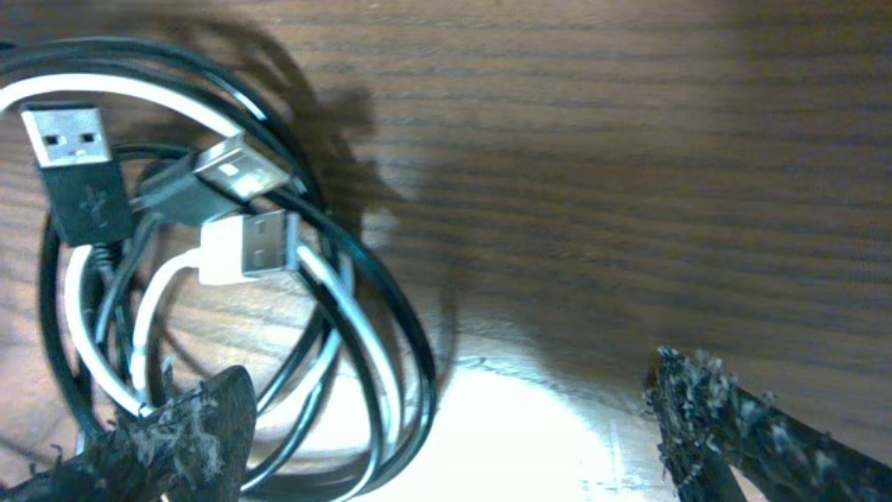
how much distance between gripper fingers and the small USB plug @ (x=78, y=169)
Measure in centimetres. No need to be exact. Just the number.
9
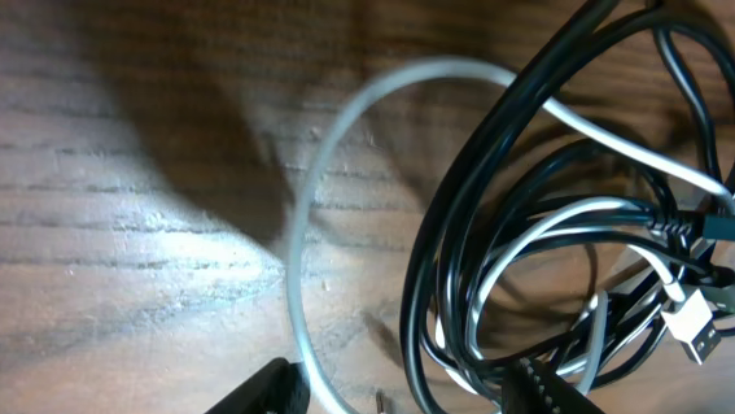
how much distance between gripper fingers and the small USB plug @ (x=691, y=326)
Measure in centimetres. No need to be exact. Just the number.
10
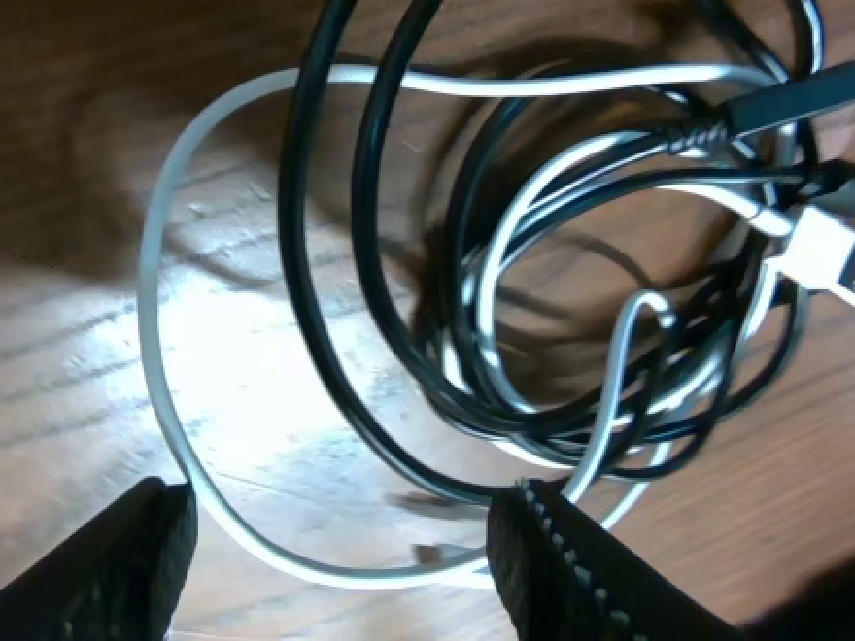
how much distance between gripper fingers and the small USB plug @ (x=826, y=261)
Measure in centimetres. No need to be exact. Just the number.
11
